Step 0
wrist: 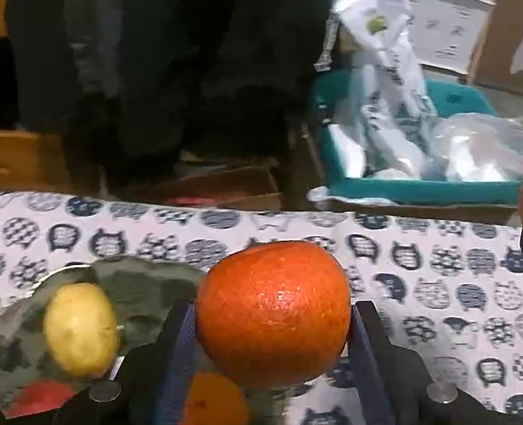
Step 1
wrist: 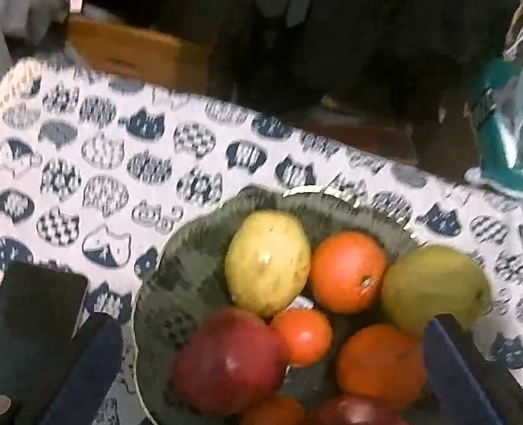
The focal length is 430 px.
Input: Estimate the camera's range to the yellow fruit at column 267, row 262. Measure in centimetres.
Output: About 29.8 centimetres.
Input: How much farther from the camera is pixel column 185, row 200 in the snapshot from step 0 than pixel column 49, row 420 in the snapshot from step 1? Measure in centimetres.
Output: 76.4 centimetres.
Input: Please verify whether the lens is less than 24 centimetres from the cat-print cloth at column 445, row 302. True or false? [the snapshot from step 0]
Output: False.
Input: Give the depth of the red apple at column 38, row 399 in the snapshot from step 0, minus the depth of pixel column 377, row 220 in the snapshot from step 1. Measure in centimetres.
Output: -10.7 centimetres.
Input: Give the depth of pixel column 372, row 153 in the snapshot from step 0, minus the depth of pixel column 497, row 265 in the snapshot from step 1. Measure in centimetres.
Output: 27.1 centimetres.
